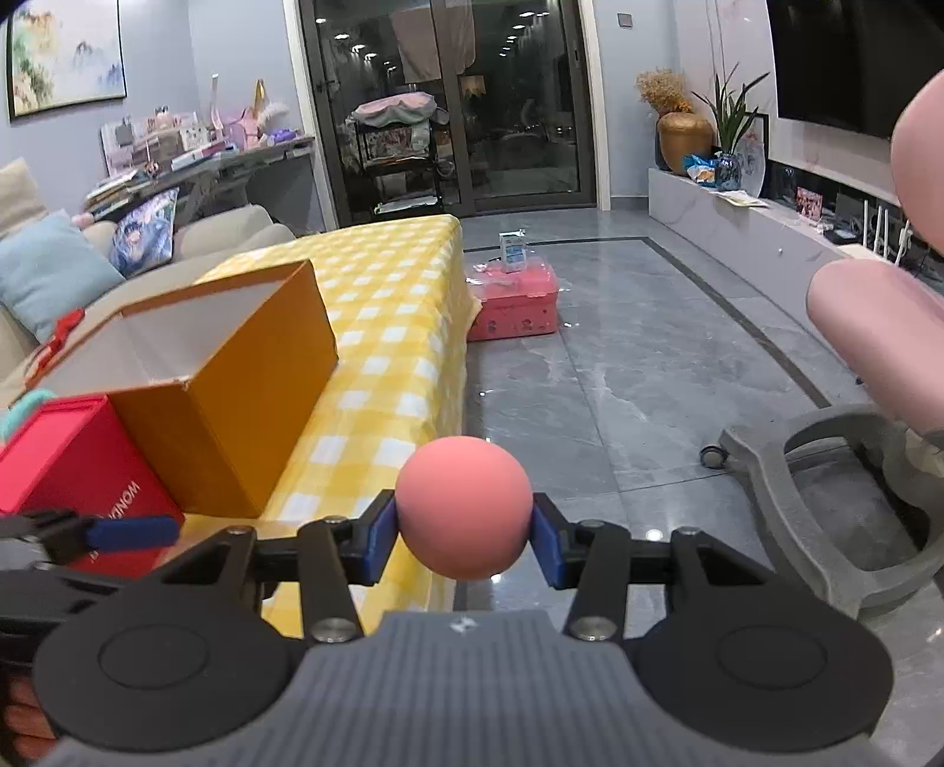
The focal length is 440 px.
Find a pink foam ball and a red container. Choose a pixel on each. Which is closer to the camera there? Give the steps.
Pink foam ball: pixel (464, 491), depth ≈ 11.9 cm
Red container: pixel (519, 302), depth ≈ 116.8 cm
Compare the depths: 11.9 < 116.8
Closer to the camera: pink foam ball
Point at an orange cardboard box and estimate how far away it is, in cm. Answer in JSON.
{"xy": [214, 376], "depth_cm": 23.9}
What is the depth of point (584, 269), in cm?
162.5
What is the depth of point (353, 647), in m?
0.051
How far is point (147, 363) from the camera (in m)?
0.451
